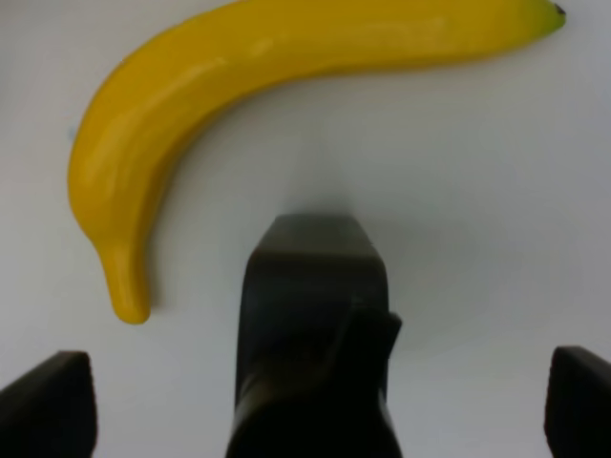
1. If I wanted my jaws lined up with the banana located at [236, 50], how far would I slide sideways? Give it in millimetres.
24 millimetres to the left
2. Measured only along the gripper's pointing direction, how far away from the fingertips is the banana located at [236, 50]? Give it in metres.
~0.114 metres
